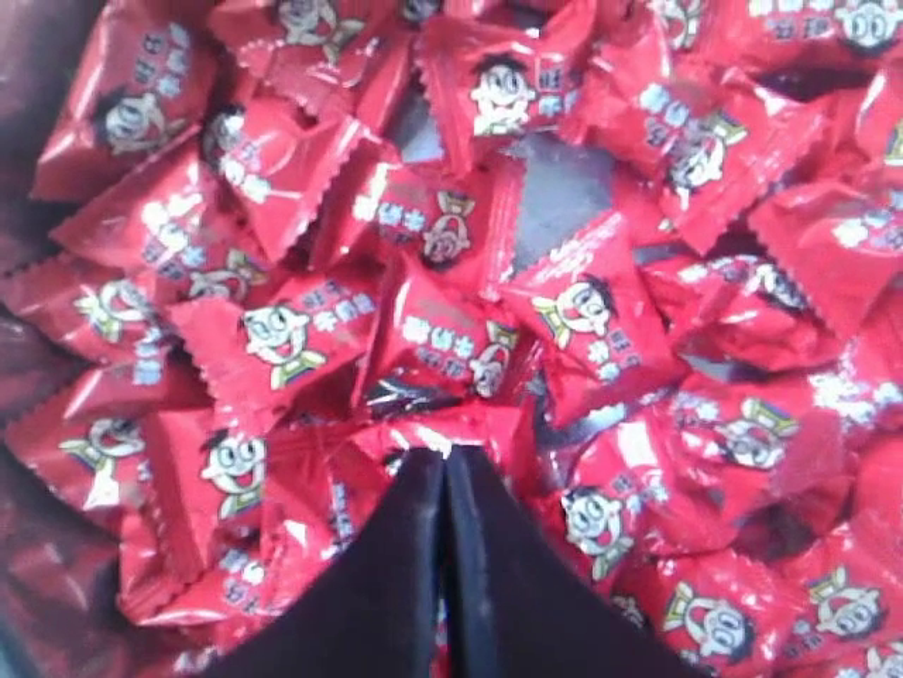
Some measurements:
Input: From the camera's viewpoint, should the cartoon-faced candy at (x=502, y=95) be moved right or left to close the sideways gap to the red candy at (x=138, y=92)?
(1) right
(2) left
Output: 2
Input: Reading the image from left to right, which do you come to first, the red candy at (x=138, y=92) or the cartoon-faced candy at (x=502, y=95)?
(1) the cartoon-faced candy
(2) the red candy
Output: 2
